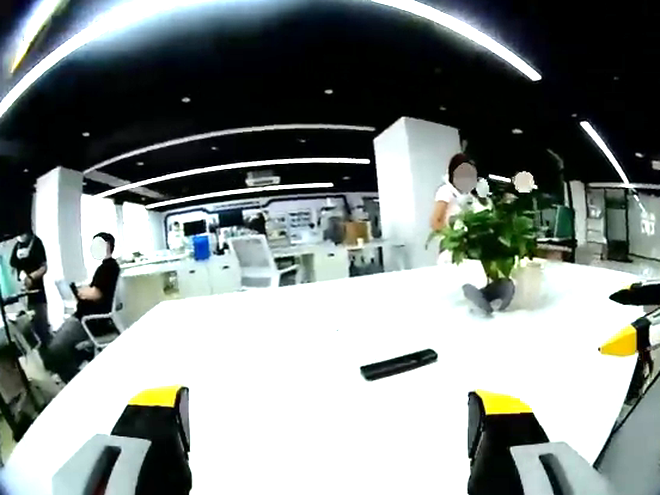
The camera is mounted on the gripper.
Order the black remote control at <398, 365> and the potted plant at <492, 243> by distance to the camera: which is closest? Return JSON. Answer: {"value": "black remote control"}
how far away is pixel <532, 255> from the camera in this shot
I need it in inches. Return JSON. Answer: {"value_in": 23}
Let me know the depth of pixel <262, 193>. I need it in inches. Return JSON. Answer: {"value_in": 202}
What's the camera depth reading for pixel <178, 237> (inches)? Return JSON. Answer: {"value_in": 166}
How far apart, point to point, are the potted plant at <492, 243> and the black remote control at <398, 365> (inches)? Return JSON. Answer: {"value_in": 19}
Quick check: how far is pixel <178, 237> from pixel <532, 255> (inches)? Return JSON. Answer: {"value_in": 199}
